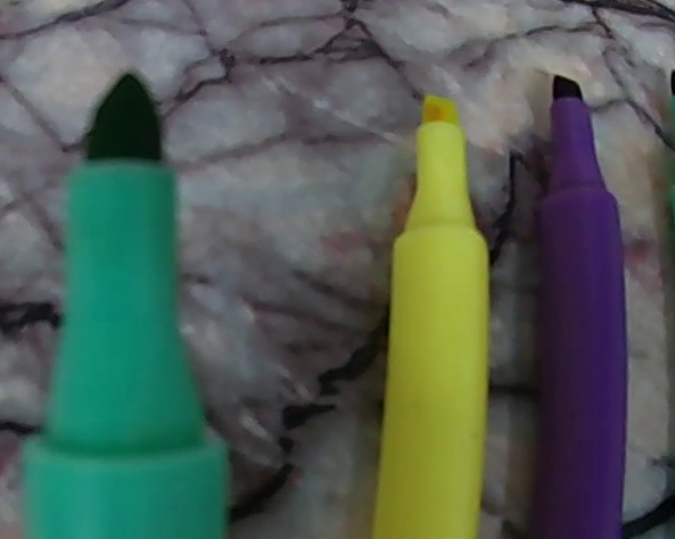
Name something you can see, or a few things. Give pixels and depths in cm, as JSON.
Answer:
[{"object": "uncapped green pen", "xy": [126, 488], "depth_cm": 4.4}]

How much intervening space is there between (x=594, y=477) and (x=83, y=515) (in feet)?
0.275

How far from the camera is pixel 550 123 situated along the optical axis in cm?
13.2

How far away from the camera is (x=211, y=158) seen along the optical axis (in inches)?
4.79

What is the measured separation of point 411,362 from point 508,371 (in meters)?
0.024

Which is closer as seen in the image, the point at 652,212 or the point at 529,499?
the point at 529,499

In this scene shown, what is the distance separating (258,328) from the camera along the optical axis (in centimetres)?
11.4

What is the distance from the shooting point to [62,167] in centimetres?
11.6

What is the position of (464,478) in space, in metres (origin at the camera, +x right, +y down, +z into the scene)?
(0.018, 0.027, 0.100)

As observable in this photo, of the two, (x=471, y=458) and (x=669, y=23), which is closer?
(x=471, y=458)

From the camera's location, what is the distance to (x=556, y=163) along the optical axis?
127mm

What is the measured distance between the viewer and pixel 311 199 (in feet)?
0.403

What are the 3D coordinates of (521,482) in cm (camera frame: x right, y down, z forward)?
(3.1, 3.2, 11.6)

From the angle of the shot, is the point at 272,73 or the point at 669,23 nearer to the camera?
the point at 272,73

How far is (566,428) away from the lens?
4.31 inches

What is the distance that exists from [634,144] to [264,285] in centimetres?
8.2

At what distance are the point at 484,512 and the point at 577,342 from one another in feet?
0.097

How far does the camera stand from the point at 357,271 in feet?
0.396
